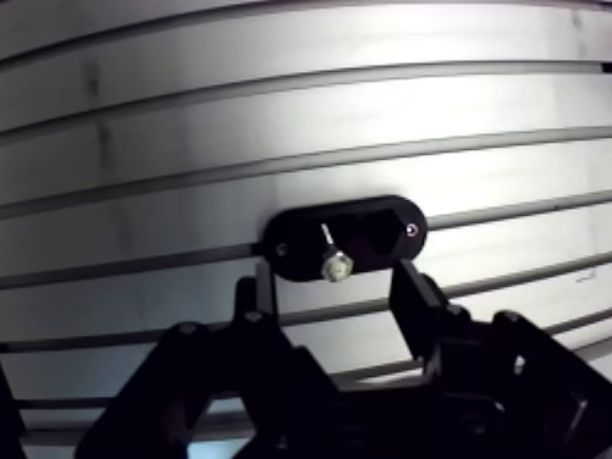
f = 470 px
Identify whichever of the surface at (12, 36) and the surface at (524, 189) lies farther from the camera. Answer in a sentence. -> The surface at (524, 189) is further away.
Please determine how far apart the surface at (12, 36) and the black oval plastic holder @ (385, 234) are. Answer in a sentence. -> They're about 0.276 m apart.
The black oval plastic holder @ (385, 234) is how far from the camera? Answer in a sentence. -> It's roughly 0.283 m from the lens.
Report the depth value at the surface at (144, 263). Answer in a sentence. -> I'd say 0.292 m.
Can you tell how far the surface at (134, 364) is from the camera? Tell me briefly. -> Looks like 0.299 m.
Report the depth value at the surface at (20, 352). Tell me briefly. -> Looks like 0.290 m.
